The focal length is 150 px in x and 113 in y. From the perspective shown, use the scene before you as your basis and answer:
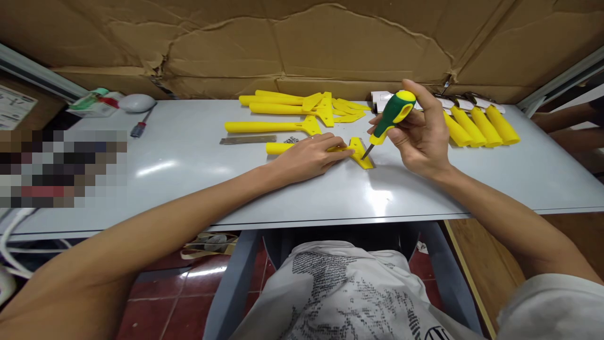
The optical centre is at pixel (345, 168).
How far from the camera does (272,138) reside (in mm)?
313

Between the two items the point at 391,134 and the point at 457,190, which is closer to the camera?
the point at 391,134

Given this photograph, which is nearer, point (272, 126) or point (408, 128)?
point (408, 128)

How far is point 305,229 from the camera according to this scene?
0.489 m

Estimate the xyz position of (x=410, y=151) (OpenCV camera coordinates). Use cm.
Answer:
(8.0, -2.8, 18.7)

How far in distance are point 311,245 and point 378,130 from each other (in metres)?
0.445

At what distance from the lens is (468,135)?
1.031 ft

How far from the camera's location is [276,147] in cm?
26.0

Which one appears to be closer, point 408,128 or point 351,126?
point 408,128

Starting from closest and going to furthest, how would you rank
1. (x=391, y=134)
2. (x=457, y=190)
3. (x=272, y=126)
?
(x=391, y=134), (x=457, y=190), (x=272, y=126)

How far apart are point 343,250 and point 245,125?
17.45 inches

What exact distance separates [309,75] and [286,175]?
326 millimetres

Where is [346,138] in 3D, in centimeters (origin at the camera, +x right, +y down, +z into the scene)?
(0.2, -8.5, 32.1)

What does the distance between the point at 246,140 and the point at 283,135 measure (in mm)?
74

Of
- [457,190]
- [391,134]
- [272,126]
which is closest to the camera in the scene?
[391,134]

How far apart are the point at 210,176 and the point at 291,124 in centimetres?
19.9

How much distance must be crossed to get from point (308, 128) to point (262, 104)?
0.126 metres

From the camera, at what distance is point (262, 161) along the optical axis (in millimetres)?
291

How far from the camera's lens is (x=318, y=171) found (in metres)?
0.241

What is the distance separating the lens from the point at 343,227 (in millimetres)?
470

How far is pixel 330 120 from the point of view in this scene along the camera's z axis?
33.9 cm

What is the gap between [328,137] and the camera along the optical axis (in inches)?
9.80

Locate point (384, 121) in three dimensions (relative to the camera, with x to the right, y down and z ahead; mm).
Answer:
(48, -77, 186)
